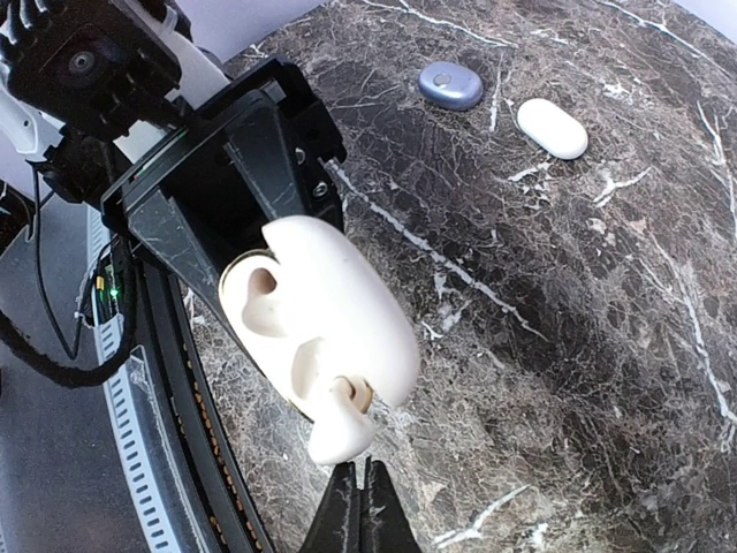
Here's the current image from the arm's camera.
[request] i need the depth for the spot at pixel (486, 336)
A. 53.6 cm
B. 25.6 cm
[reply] B
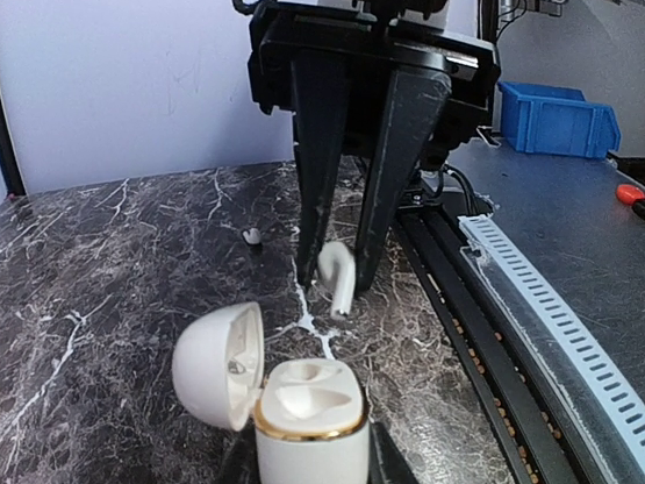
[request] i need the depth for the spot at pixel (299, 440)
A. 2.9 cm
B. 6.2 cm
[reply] B
